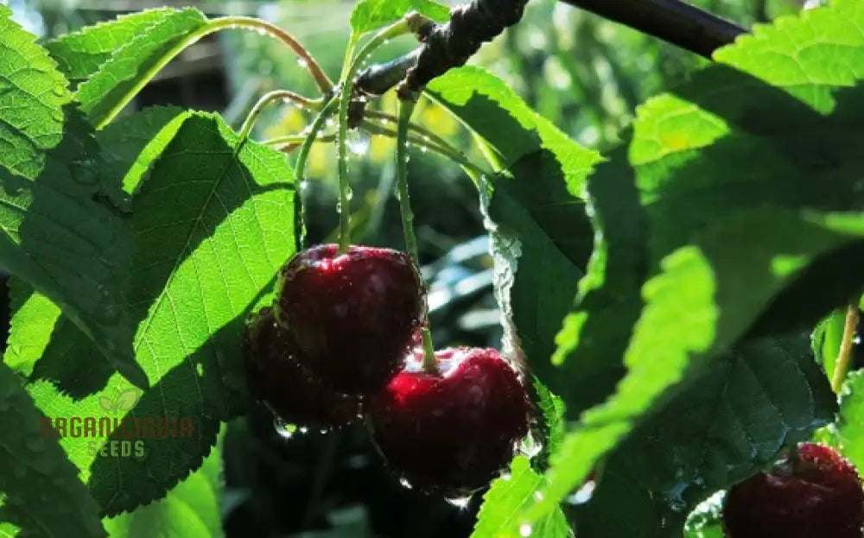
The width of the dark red cherry located at (451, 421) is 2.3cm.
Taking its longest dimension, the long green stem located at (409, 214) measures about 4.2cm.
Along its longest axis, the cherry fruit cluster located at (384, 369) measures 4.2cm.
The distance from the cherry fruit cluster located at (384, 369) to the green leaf located at (176, 306) is 3.5cm.
